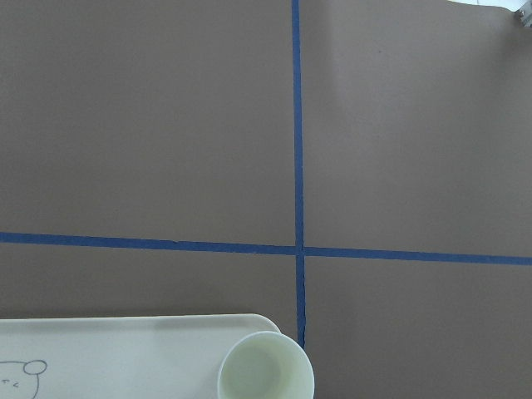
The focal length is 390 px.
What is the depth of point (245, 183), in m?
0.437
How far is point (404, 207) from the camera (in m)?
0.466
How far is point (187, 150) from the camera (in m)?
0.436
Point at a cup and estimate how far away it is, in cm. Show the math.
Position in the image: (267, 366)
Endpoints: (221, 365), (311, 365)
Span in pixels = 311 - 221 = 90 px
Physical span ≈ 8.7 cm
Distance = focal length × physical span / span in pixels = 390 × 8.7 / 90 = 37.7 cm
